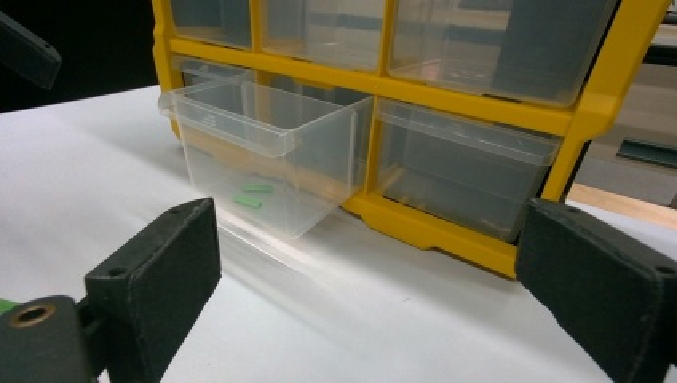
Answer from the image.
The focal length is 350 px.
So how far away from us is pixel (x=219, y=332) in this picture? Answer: 196 millimetres
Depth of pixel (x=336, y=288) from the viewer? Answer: 230 millimetres
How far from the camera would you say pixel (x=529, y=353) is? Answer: 193 millimetres
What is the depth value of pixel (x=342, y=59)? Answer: 259 millimetres
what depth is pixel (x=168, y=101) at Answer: 236 millimetres
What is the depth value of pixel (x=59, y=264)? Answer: 237 millimetres
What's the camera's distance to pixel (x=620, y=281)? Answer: 62 millimetres
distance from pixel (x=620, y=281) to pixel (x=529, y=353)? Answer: 162 millimetres
